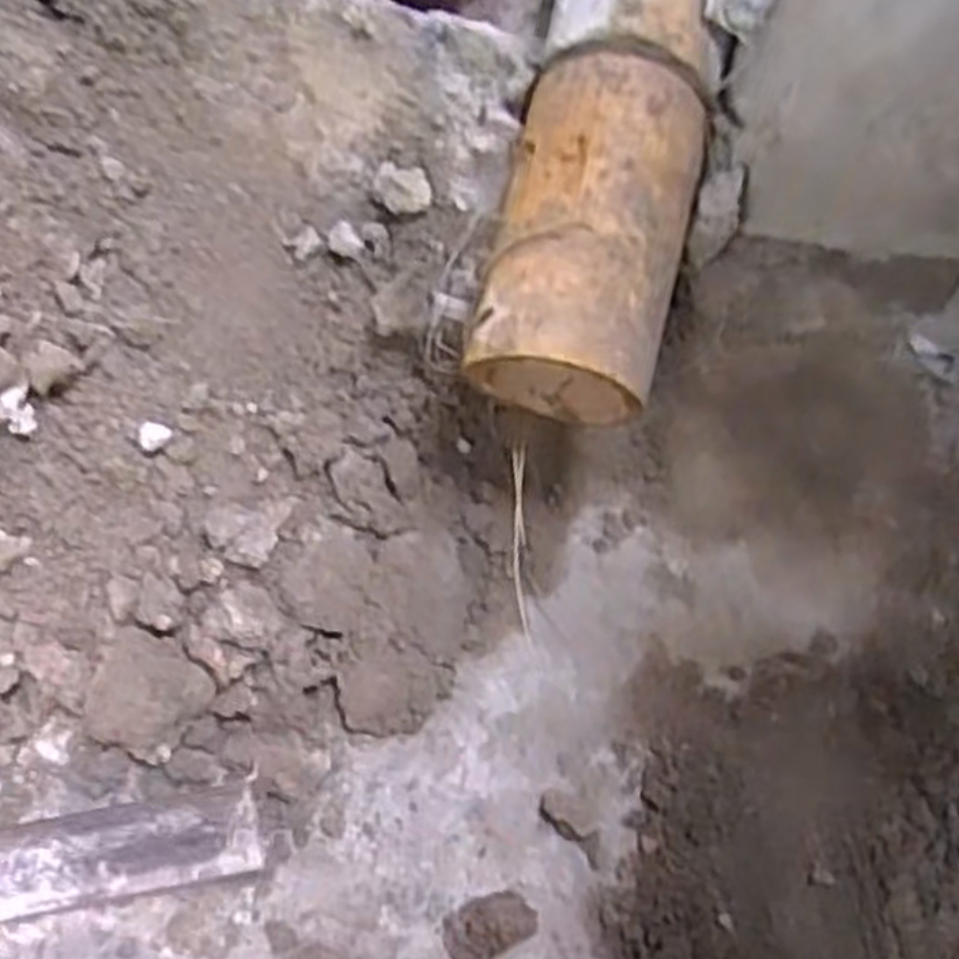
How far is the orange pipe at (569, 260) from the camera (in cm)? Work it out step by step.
Edge pixels: (640, 55), (545, 417)
Actual size ≈ 15.2 cm
Size in the image = √((640 - 545)² + (417 - 55)²) = 374 px
Focal length ≈ 1070 px
Depth = focal length × actual size / size in the image = 1070 × 15.2 / 374 = 43.5 cm
